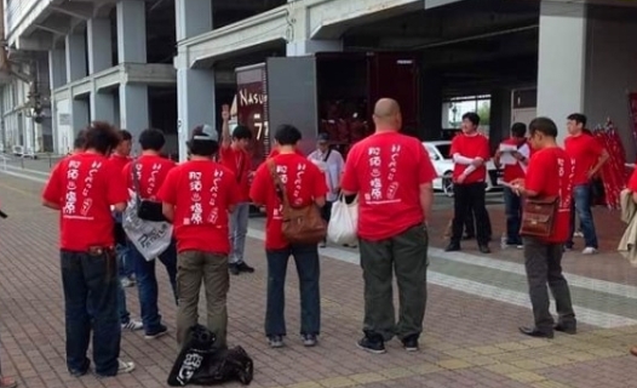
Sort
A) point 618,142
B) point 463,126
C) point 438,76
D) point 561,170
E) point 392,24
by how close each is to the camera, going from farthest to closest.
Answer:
point 438,76
point 392,24
point 618,142
point 463,126
point 561,170

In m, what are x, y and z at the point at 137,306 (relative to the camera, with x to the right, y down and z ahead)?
(-1.81, 1.12, 7.31)

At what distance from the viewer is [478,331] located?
6441mm

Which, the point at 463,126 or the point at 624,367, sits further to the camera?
the point at 463,126

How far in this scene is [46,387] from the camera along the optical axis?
502 cm

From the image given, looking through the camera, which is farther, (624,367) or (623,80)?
(623,80)

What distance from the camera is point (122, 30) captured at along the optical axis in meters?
29.6

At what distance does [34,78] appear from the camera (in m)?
53.8

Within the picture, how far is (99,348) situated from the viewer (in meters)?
5.17

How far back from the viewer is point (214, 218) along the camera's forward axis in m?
5.27

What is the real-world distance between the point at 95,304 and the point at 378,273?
84.1 inches

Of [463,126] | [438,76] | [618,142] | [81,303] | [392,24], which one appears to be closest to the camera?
[81,303]

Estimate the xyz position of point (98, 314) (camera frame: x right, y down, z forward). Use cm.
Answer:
(-153, 84, 509)

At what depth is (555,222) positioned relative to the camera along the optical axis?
19.8 feet

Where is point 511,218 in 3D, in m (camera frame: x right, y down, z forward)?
(2.67, 0.34, 10.42)

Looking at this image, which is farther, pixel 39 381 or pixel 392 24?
pixel 392 24

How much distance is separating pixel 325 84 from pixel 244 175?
463 centimetres

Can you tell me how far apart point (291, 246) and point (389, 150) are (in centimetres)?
109

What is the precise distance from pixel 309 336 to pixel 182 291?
47.5 inches

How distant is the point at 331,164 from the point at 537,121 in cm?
439

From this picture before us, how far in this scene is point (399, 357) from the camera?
18.8 ft

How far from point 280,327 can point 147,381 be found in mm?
1217

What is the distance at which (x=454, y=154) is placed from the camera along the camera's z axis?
399 inches
